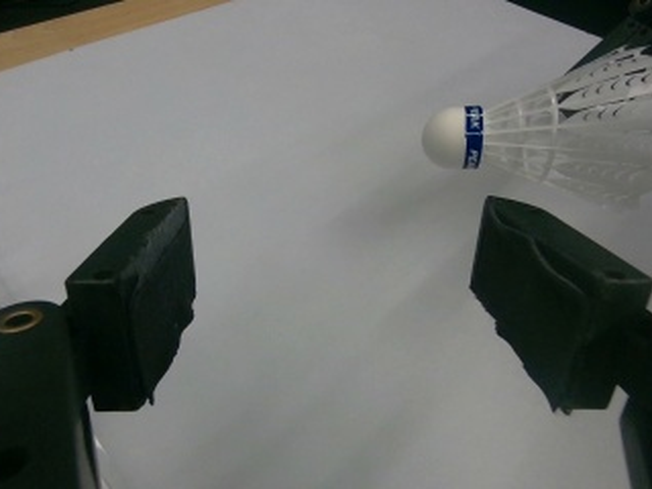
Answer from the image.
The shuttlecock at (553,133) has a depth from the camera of 0.175 m.
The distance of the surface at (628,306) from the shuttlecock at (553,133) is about 0.121 m.
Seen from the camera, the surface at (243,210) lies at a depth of 0.250 m.
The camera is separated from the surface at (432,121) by 0.187 m.
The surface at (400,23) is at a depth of 0.426 m.
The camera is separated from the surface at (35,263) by 0.210 m.
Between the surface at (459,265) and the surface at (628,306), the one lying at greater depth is the surface at (459,265).
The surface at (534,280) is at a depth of 0.086 m.
